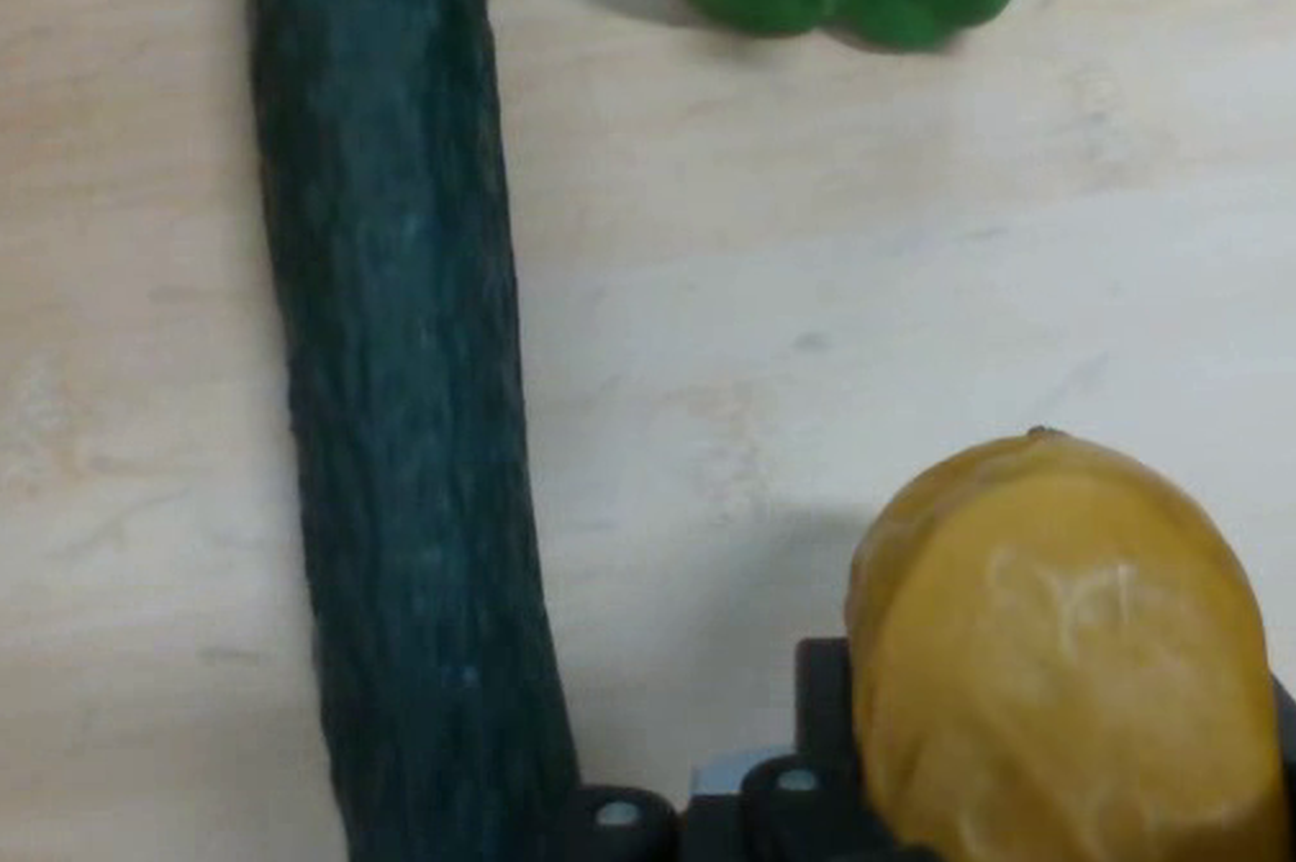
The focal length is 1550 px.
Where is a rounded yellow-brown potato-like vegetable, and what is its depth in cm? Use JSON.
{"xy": [1068, 711], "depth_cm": 14.9}
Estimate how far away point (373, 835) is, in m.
0.219
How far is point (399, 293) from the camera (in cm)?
23.1
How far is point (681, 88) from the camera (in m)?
0.272
